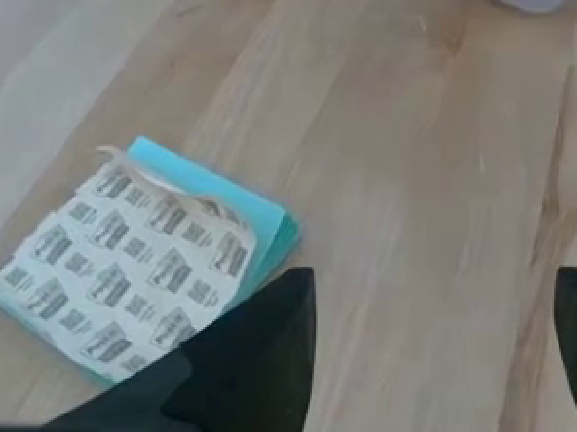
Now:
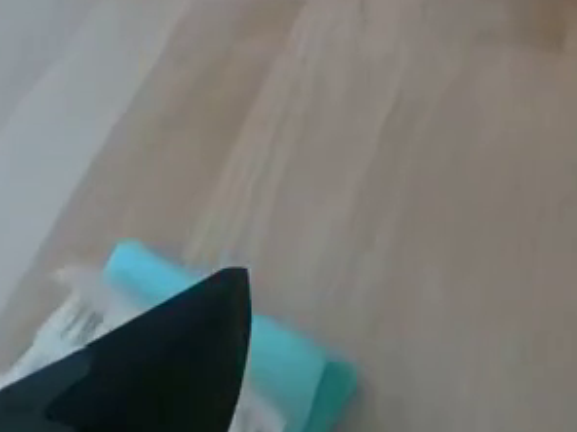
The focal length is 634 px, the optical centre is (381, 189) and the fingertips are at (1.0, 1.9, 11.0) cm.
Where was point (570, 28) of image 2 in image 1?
[466, 37]
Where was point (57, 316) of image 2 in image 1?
[92, 180]
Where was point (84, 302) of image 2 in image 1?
[115, 170]
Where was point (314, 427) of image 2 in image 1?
[273, 252]
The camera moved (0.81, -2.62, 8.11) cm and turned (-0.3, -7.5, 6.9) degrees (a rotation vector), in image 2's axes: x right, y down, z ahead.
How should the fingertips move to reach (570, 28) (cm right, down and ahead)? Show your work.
In image 1: (466, 37)
Lens distortion: small
With the camera's turn undone = (466, 37) rotated by (0.3, 7.5, -6.9) degrees = (533, 15)
Shift in x = 533 − 570 = -37 px
Pixels from centre = 533 − 381 = 152 px
Depth = (focal length × move right − pixels from centre × move ahead) / shift = (634 × 0.81 − 152 × 8.11) / (-37) = (513.54 − 1232.72) / (-37) = -719.18 / (-37) = 19.4 cm
Right of the camera = (x − centre x) × depth / focal length = (570 − 381) × 19.4 / 634 = 5.8 cm
Down from the camera = (y − centre y) × depth / focal length = (28 − 189) × 19.4 / 634 = -4.9 cm
From the fingertips = (right, down, depth) − fingertips = (5.8, -4.9, 19.4) − (1.0, 1.9, 11.0) = (4.8, -6.8, 8.4) cm
Would closing now pinch that exact spot? no
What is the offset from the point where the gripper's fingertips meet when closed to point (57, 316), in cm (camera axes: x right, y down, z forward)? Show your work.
In image 1: (92, 180)
Lens distortion: small
With the camera's turn undone = (92, 180) rotated by (0.3, 7.5, -6.9) degrees = (188, 205)
Shift in x = 188 − 57 = 131 px
Pixels from centre = 188 − 381 = -193 px
Depth = (focal length × move right − pixels from centre × move ahead) / shift = (634 × 0.81 − (-193) × 8.11) / 131 = (513.54 − (-1565.23)) / 131 = 2078.77 / 131 = 15.9 cm
Right of the camera = (x − centre x) × depth / focal length = (57 − 381) × 15.9 / 634 = -8.1 cm
Down from the camera = (y − centre y) × depth / focal length = (316 − 189) × 15.9 / 634 = 3.2 cm
From the fingertips = (right, down, depth) − fingertips = (-8.1, 3.2, 15.9) − (1.0, 1.9, 11.0) = (-9.1, 1.3, 4.9) cm
Would closing now pinch that exact spot? no
